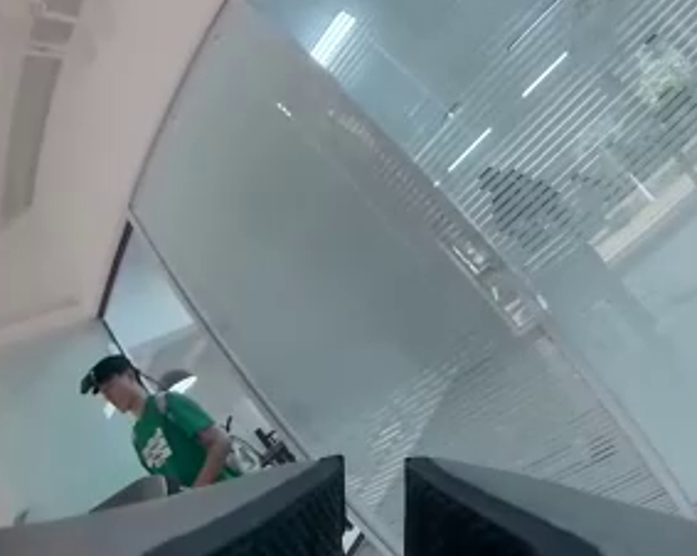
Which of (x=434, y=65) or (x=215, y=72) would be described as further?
(x=215, y=72)

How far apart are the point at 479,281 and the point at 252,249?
0.733m

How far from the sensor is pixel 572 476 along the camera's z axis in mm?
861

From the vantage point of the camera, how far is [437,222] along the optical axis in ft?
2.927

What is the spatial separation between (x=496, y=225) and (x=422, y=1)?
0.578 m

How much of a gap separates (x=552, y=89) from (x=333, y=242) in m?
0.680

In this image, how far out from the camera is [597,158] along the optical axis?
2.221 ft

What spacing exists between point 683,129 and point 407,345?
0.852 metres

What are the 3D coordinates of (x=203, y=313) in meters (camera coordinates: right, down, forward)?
(-0.581, 0.143, 1.443)

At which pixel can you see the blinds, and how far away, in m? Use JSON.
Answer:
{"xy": [634, 109], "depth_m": 0.612}

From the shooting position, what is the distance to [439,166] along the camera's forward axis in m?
0.855

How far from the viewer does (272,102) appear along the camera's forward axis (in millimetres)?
1044

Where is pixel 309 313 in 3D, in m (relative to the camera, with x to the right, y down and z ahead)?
(-0.124, 0.113, 1.167)

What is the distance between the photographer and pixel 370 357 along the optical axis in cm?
109.2

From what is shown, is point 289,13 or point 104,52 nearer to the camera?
point 289,13

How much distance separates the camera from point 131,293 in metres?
1.741

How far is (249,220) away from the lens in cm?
119.6

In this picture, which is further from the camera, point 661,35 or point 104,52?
point 104,52
